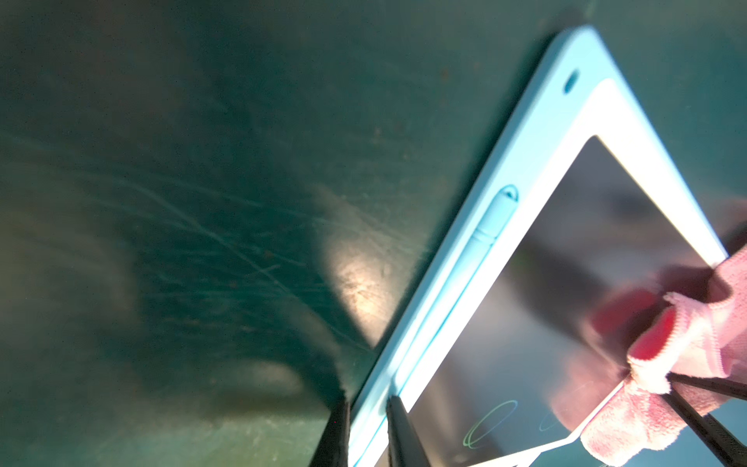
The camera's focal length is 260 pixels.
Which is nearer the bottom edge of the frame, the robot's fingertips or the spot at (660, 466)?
The spot at (660, 466) is closer to the bottom edge than the robot's fingertips.

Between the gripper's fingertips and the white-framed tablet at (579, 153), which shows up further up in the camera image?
The white-framed tablet at (579, 153) is further up in the camera image.

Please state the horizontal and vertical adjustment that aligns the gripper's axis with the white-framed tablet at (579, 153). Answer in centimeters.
To line the gripper up with the white-framed tablet at (579, 153) in its own frame, it should move 5.9 centimeters to the right and 7.4 centimeters up.

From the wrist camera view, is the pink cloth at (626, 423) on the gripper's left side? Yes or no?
No

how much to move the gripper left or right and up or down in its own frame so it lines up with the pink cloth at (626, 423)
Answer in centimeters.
The sideways and vertical offset from the gripper's axis to the pink cloth at (626, 423) is 21.9 centimeters to the right and 14.7 centimeters down.

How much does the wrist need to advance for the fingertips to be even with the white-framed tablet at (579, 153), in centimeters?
Roughly 1.3 centimeters.

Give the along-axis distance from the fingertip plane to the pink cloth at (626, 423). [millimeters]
The pink cloth at (626, 423): 67 millimeters.

